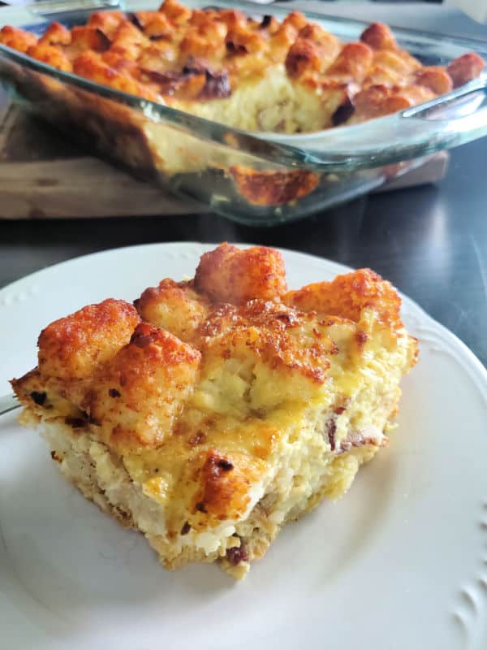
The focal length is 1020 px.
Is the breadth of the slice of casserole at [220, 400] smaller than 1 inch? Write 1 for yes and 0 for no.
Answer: 0
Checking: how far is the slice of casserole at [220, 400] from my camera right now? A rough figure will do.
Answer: 27 centimeters
